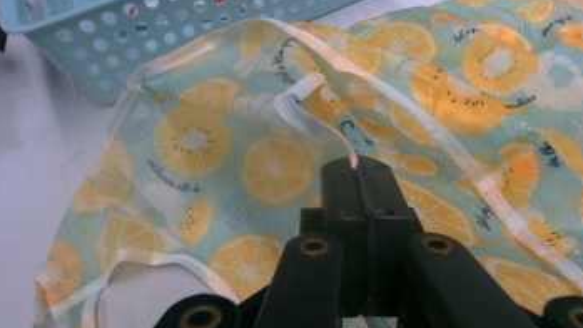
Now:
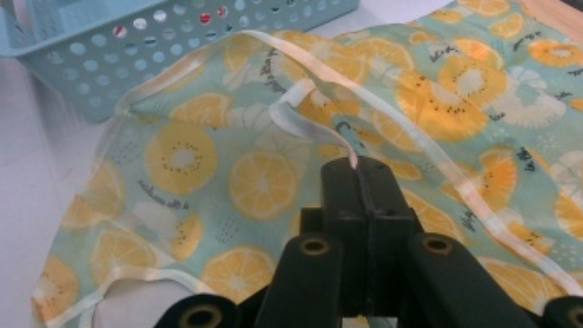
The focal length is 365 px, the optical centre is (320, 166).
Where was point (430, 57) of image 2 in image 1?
[454, 37]
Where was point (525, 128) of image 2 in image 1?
[558, 112]
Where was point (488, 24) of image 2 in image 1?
[515, 8]
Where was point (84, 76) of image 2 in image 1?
[94, 56]
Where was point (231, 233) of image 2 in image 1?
[242, 219]
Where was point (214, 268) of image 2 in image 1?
[224, 255]
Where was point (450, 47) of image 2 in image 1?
[475, 29]
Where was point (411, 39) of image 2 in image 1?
[434, 20]
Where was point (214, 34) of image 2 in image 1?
[228, 17]
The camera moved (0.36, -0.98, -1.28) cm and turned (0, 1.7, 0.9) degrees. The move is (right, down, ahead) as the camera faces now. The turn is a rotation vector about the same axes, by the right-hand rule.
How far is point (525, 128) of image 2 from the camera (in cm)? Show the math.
In image 1: (558, 112)
Lens distortion: small
With the camera's turn undone = (558, 112) rotated by (0, -1.7, -0.9) degrees = (542, 109)
Shift in y = 109 - 128 = -19 px
Pixels from centre = 109 - 166 = -57 px
Depth = (focal length * move down - pixels from centre * move ahead) / shift = (365 * (-0.98) - (-57) * (-1.28)) / (-19) = (-357.7 - 72.96) / (-19) = -430.66 / (-19) = 22.7 cm
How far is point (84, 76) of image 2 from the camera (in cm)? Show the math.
In image 1: (94, 56)
Lens distortion: small
With the camera's turn undone = (94, 56) rotated by (0, -1.7, -0.9) degrees = (77, 58)
Shift in y = 58 - 76 = -18 px
Pixels from centre = 58 - 166 = -108 px
Depth = (focal length * move down - pixels from centre * move ahead) / shift = (365 * (-0.98) - (-108) * (-1.28)) / (-18) = (-357.7 - 138.24) / (-18) = -495.94 / (-18) = 27.6 cm
